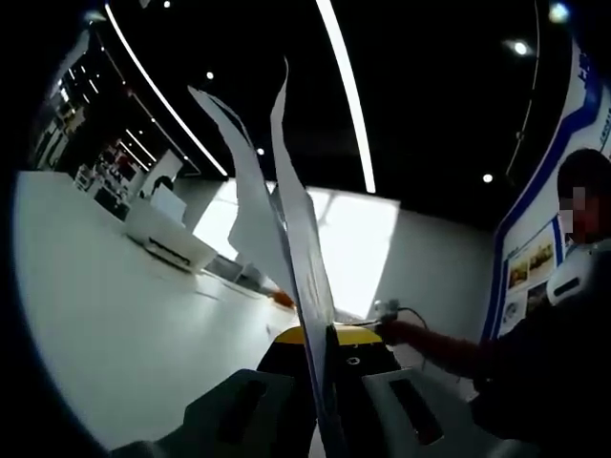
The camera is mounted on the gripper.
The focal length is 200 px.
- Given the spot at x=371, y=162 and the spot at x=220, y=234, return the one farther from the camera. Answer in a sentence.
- Of the spot at x=371, y=162 and the spot at x=220, y=234, the one farther from the camera is the spot at x=220, y=234.
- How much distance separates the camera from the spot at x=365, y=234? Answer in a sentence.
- The scene depth at the spot at x=365, y=234 is 2.81m.
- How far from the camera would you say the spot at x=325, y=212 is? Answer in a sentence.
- The camera is separated from the spot at x=325, y=212 by 3.21m.
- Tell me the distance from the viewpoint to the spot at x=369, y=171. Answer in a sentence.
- From the lens, the spot at x=369, y=171 is about 2.41m away.
